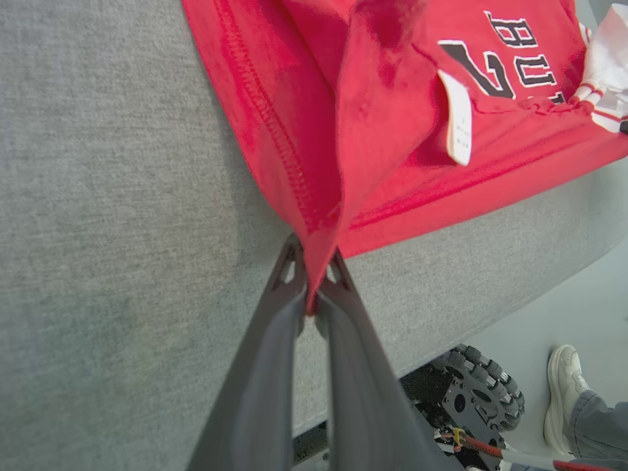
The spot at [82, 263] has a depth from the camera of 94 mm.
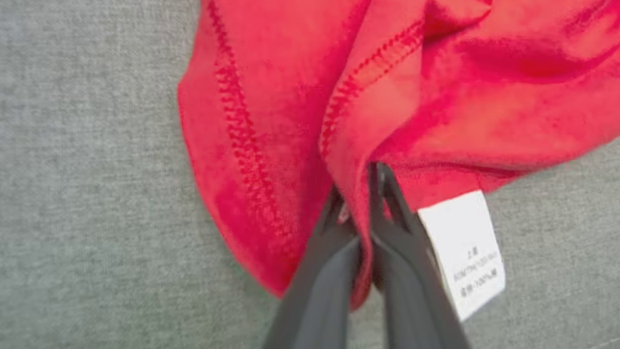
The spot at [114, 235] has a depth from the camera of 106 mm.
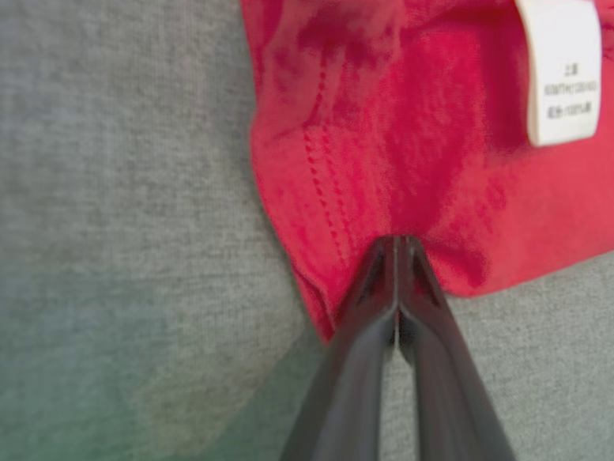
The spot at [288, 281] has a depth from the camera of 79 mm.
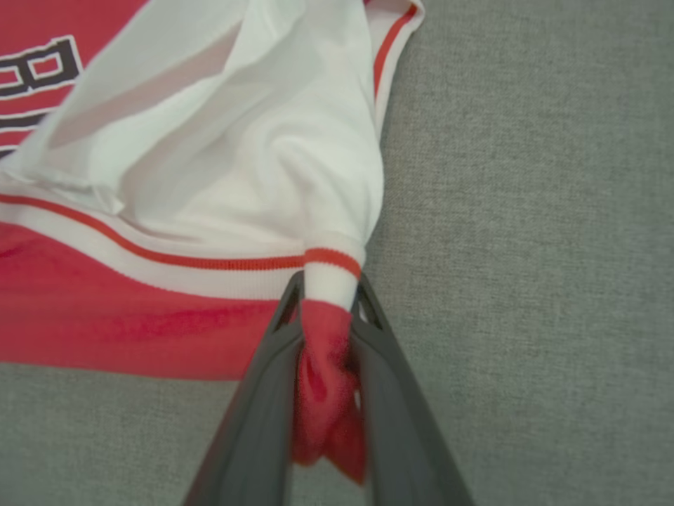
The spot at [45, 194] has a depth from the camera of 123 mm.
